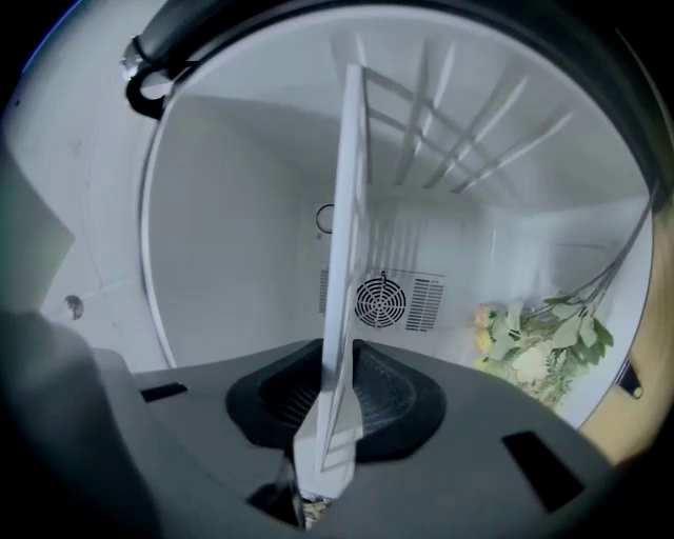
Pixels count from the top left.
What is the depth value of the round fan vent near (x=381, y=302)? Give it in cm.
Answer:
about 24.0 cm
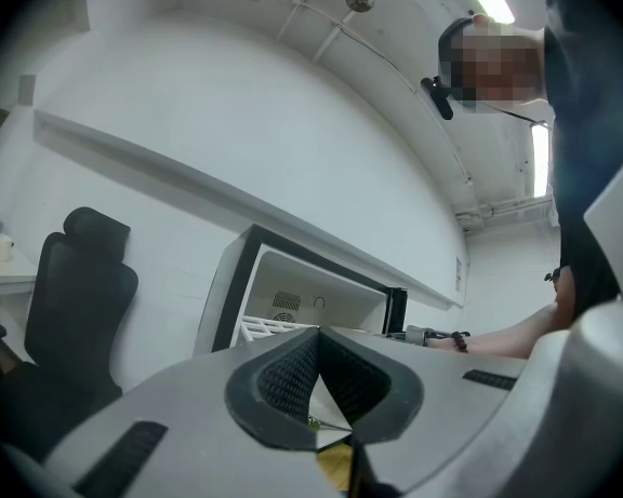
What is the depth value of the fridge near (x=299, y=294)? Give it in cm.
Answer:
about 50.3 cm
